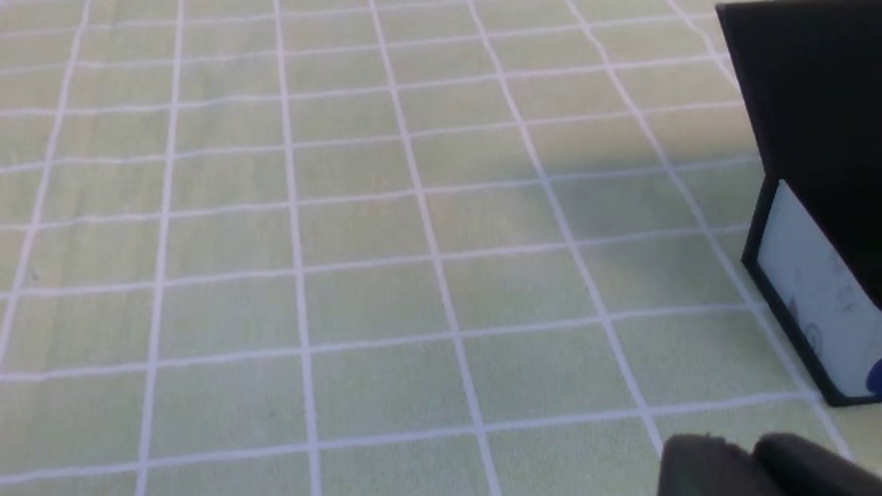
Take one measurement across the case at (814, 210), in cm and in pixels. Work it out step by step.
Physical size ≈ 12.1 cm
Opposite edges: (799, 0), (828, 402)
Size in the image = sqrt((828 - 799)^2 + (402 - 0)^2) = 403 px
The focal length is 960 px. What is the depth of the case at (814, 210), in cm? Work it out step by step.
Depth = focal length * physical size / size in the image = 960 * 12.1 / 403 = 28.8 cm
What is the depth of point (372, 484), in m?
0.274
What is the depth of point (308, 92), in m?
0.435
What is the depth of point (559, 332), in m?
0.315
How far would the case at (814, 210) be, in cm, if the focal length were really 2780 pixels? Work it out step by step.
Depth = focal length * physical size / size in the image = 2780 * 12.1 / 403 = 83.5 cm
